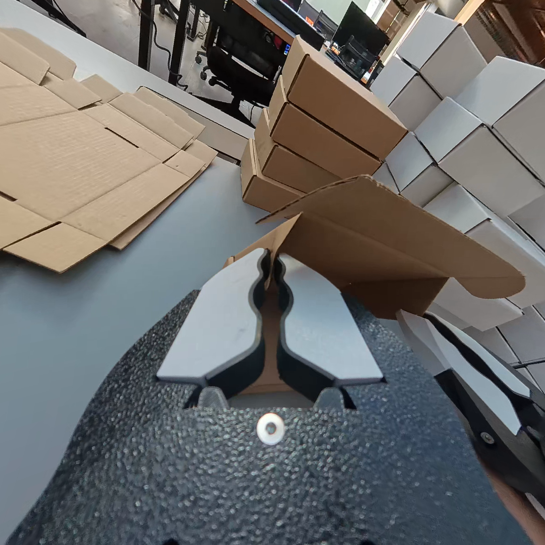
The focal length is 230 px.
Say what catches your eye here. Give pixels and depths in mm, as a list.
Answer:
- grey table (88, 324): 159 mm
- brown cardboard box (383, 236): 137 mm

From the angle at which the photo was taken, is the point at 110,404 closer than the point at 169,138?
Yes

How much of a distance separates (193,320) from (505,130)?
0.37m

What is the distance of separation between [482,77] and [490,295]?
11.71 inches

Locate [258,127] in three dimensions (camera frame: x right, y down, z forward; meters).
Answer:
(-0.021, -0.220, 0.345)

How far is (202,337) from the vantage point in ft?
0.24

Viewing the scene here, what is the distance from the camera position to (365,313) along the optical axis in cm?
8.3

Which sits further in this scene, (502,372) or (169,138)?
(169,138)

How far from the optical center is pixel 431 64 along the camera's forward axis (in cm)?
31.0

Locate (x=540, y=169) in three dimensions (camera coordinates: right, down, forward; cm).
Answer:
(32.2, -12.4, 27.4)

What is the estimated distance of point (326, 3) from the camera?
4844 millimetres

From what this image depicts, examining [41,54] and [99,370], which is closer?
[99,370]

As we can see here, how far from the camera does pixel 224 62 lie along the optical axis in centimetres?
150.5

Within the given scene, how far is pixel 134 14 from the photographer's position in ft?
8.11

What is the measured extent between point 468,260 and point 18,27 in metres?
0.58

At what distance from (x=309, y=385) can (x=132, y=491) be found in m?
0.05

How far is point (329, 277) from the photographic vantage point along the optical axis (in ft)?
0.73

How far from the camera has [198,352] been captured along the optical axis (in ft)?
0.23
